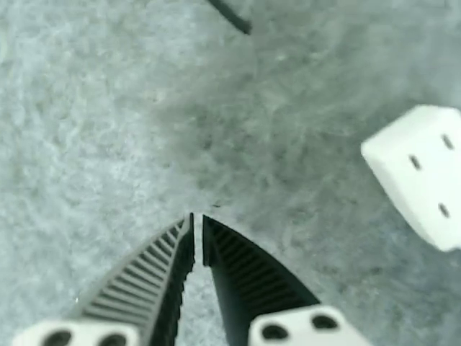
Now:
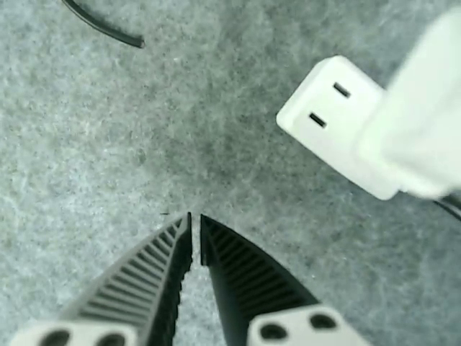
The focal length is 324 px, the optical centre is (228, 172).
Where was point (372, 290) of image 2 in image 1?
[392, 329]
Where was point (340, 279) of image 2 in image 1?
[367, 311]
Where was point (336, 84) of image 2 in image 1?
[444, 135]
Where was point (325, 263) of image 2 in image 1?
[357, 293]
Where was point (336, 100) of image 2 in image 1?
[439, 149]
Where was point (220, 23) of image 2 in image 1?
[331, 36]
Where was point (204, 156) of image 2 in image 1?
[272, 160]
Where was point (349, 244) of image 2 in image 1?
[385, 281]
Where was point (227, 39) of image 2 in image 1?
[333, 53]
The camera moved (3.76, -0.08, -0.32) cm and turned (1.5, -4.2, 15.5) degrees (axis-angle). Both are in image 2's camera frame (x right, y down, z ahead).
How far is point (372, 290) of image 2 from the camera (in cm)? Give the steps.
Match in image 1: (392, 329)
Lens distortion: small
Without the rotation = (392, 329) rotated by (-1.5, 4.2, -15.5) degrees = (465, 291)
Disparity in x = 465 - 372 = 93 px
Pixels from centre = 465 - 228 = 237 px
Depth = (focal length × move right - pixels from centre × move ahead) / disparity = (324 × 3.76 - 237 × (-0.32)) / 93 = (1218.24 - (-75.84)) / 93 = 1294.08 / 93 = 13.9 cm
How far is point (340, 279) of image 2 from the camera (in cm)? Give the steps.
Match in image 1: (367, 311)
Lens distortion: small
Without the rotation = (367, 311) rotated by (-1.5, 4.2, -15.5) degrees = (433, 279)
Disparity in x = 433 - 340 = 93 px
Pixels from centre = 433 - 228 = 205 px
Depth = (focal length × move right - pixels from centre × move ahead) / disparity = (324 × 3.76 - 205 × (-0.32)) / 93 = (1218.24 - (-65.6)) / 93 = 1283.84 / 93 = 13.8 cm
